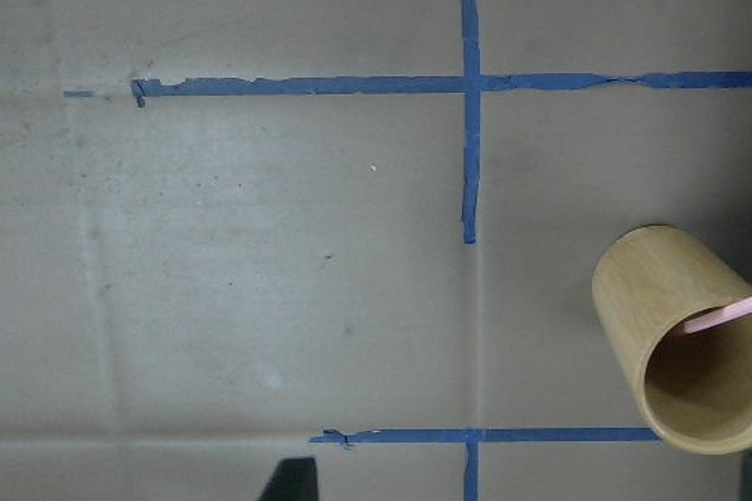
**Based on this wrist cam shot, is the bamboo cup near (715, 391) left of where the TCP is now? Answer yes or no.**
No.

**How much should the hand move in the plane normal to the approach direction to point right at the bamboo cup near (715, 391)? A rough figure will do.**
5 in right, 2 in down.

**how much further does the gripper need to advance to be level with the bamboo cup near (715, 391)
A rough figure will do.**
9 in.

